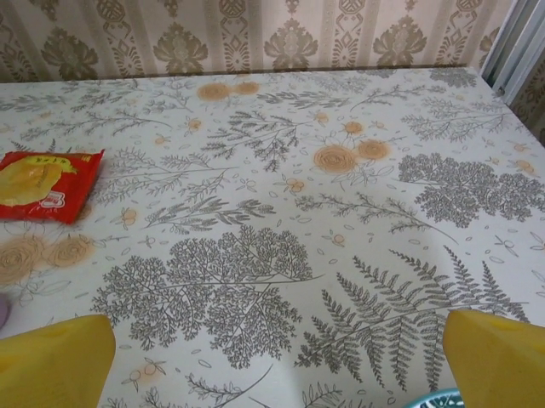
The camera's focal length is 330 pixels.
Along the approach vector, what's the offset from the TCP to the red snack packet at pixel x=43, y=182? Roughly 20 centimetres
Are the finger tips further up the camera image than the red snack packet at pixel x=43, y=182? No
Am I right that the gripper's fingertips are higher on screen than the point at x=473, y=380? Yes
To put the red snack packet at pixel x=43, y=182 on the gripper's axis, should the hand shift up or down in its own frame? Down
